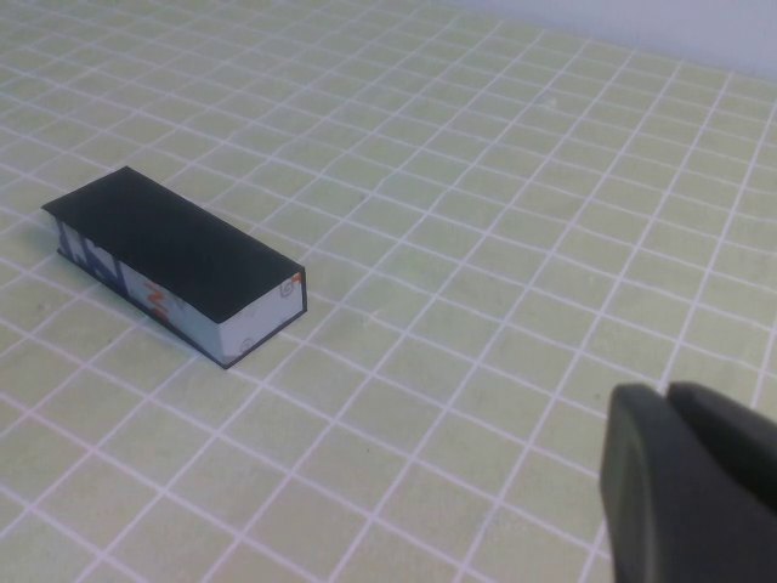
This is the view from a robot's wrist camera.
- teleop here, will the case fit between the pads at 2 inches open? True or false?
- false
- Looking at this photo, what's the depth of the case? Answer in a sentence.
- It's 17.8 inches away.
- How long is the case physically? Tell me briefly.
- Probably 6.6 inches.
